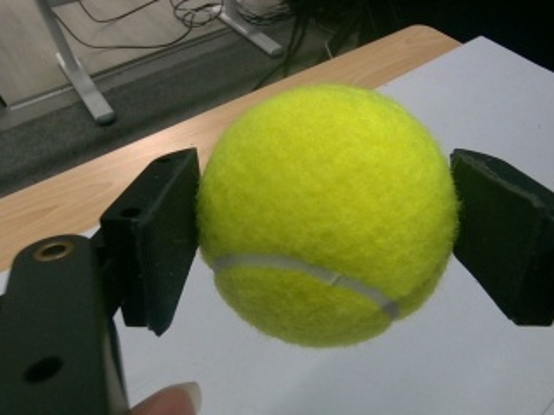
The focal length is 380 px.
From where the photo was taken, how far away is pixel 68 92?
5.118ft

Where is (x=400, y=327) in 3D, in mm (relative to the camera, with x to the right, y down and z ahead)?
(86, 83, 254)

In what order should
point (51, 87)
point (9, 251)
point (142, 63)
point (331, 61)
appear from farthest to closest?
point (142, 63) > point (51, 87) > point (331, 61) > point (9, 251)

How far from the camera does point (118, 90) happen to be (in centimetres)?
157.2

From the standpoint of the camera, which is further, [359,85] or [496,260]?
[359,85]

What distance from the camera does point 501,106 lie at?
411mm

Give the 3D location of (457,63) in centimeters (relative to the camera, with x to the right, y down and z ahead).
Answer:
(23.2, -18.5, 46.6)

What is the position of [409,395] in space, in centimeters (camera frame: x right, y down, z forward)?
(8.2, 11.7, 22.8)

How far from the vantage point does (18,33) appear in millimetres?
1834

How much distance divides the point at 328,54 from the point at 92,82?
948mm

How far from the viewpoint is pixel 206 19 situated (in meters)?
1.95

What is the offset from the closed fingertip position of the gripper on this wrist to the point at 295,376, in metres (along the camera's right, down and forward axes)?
(0.000, 0.111, 0.128)

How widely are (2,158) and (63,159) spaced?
0.676 feet

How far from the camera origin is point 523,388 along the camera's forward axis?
22.9 cm

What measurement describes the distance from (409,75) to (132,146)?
13.00 inches

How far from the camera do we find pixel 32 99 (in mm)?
1527

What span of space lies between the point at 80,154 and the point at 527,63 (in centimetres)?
132.4

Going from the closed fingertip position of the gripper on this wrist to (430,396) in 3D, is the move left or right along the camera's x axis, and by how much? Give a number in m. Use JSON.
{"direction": "right", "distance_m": 0.084}

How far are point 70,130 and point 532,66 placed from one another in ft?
4.75

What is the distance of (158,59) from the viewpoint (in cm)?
172.4

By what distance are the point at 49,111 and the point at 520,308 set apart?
172.5cm

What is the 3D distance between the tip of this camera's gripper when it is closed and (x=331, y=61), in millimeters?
446

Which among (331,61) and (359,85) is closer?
(359,85)

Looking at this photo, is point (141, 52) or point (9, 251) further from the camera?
point (141, 52)

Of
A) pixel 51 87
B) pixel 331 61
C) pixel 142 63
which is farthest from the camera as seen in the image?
pixel 142 63

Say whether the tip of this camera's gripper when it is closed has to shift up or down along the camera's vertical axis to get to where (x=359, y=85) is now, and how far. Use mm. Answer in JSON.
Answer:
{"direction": "up", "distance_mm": 150}

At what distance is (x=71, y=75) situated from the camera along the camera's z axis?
156.8 centimetres
